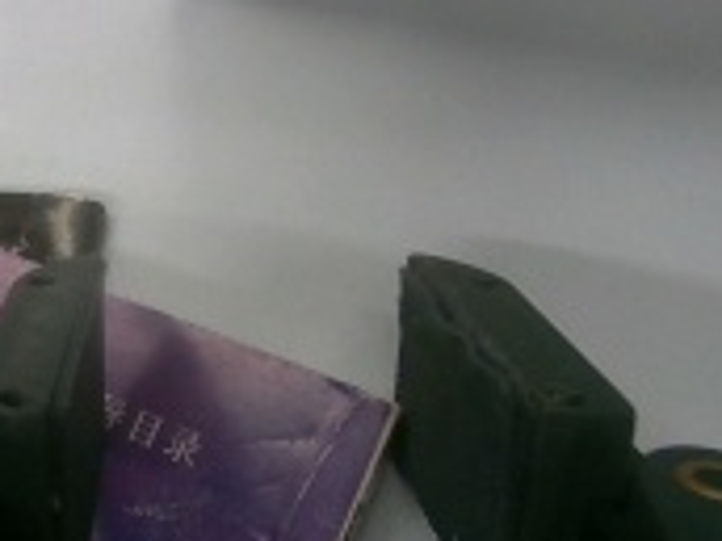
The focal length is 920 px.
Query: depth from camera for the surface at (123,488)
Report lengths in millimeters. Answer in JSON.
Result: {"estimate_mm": 97}
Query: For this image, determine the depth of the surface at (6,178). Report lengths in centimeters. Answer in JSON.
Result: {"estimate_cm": 13.1}
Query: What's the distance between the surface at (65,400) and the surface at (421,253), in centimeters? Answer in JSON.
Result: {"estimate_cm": 5.8}
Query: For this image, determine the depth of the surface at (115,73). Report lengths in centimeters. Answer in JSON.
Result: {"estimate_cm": 13.5}
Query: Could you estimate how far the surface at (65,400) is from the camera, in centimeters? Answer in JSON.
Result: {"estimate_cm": 6.9}
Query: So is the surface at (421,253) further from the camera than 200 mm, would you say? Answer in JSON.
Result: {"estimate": false}
